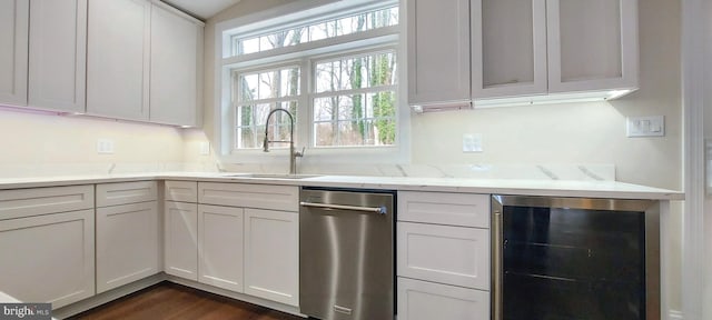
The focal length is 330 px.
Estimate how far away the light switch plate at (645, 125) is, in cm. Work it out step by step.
Endpoints: (625, 127), (665, 126)
Actual span ≈ 20.6 cm
Span in the image = √((665 − 625)² + (127 − 126)²) = 40 px
Depth = focal length × actual span ÷ span in the image = 330 × 20.6 ÷ 40 = 170.0 cm
